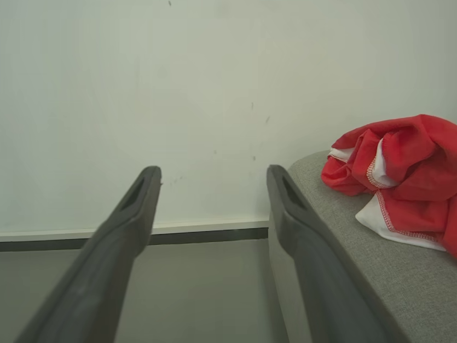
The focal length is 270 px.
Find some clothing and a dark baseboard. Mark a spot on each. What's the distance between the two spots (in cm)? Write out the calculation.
Clothing: pixel (413, 160), depth ≈ 25.1 cm
Dark baseboard: pixel (207, 236), depth ≈ 74.2 cm
Difference in the image plane ≈ 30.4 cm
Depth difference = 74.2 − 25.1 = 49.1 cm
Distance = √(difference in the image plane² + depth difference²) = √(30.4² + 49.1²) = 57.7 cm
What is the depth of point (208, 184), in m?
0.669
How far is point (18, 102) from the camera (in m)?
0.564
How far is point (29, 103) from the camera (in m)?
0.566
